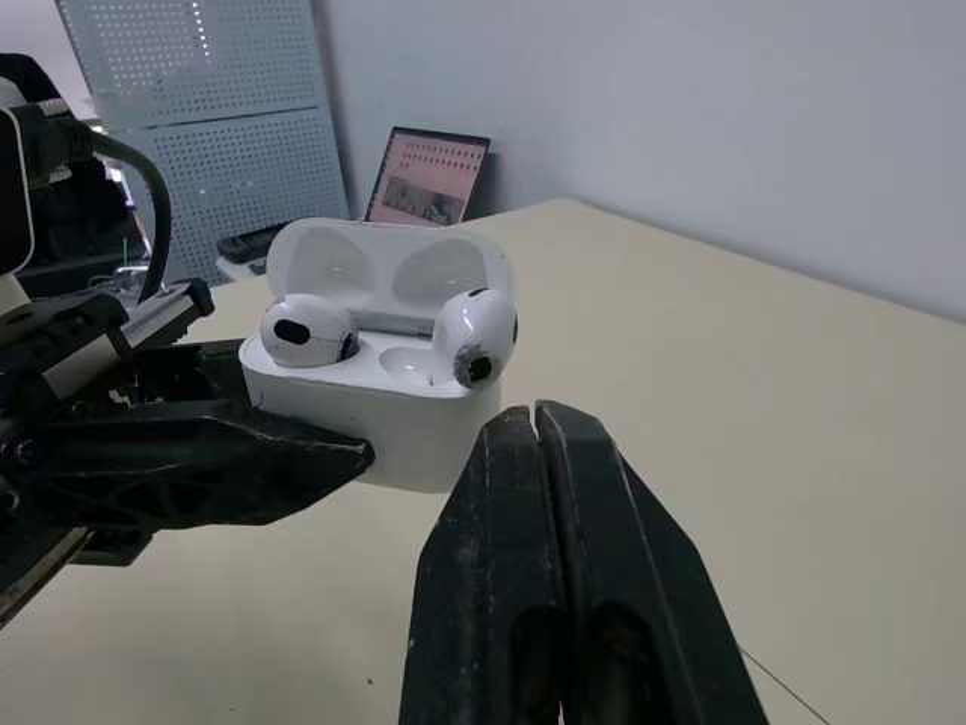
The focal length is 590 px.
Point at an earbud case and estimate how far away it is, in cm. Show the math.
Position in the image: (394, 275)
Endpoints: (362, 437), (388, 225)
Size in the image = √((388 − 362)² + (437 − 225)²) = 214 px
Physical size ≈ 4.6 cm
Distance from the camera = focal length × physical size ÷ size in the image = 590 × 4.6 ÷ 214 = 12.7 cm
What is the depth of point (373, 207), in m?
1.108
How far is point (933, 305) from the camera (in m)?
0.551
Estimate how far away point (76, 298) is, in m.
0.148
